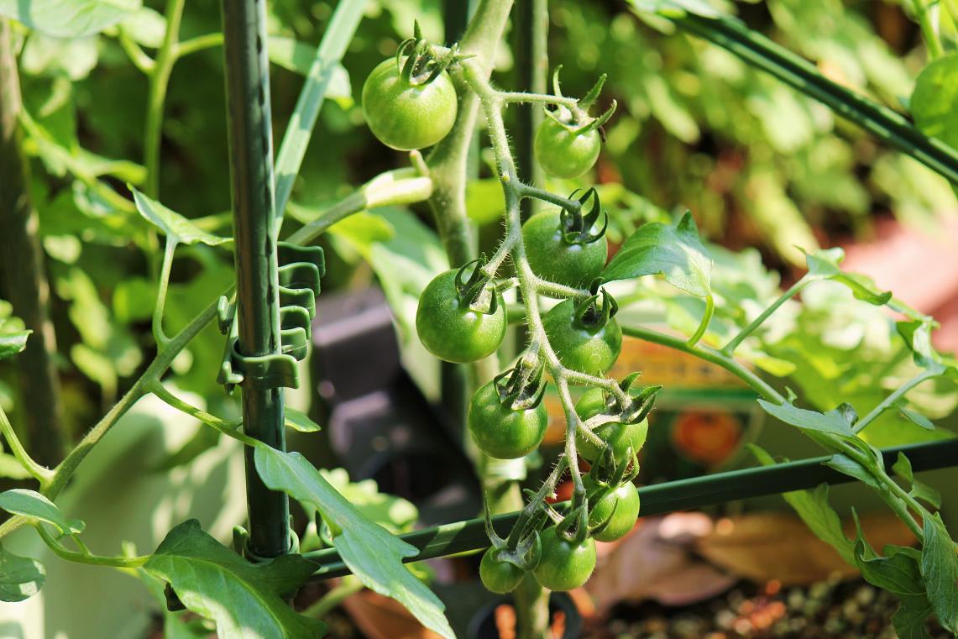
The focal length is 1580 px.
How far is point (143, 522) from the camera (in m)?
0.691
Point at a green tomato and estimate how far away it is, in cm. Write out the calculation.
Pixel: (408, 107)
Edges: (362, 92), (454, 123)
Apparent size = √((454 − 362)² + (123 − 92)²) = 97 px
True size ≈ 2.8 cm
Distance from the camera = focal length × true size ÷ apparent size = 1580 × 2.8 ÷ 97 = 45.6 cm
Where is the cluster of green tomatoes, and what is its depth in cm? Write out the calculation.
Pixel: (569, 328)
Edges: (450, 49), (592, 570)
Apparent size = √((592 − 450)² + (570 − 49)²) = 540 px
True size ≈ 15.2 cm
Distance from the camera = focal length × true size ÷ apparent size = 1580 × 15.2 ÷ 540 = 44.5 cm
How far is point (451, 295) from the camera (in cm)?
44.3
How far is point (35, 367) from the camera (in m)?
0.646
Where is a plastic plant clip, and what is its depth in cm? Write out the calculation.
Pixel: (291, 323)
Edges: (230, 392), (318, 246)
Apparent size = √((318 − 230)² + (392 − 246)²) = 170 px
True size ≈ 5.0 cm
Distance from the camera = focal length × true size ÷ apparent size = 1580 × 5.0 ÷ 170 = 46.5 cm
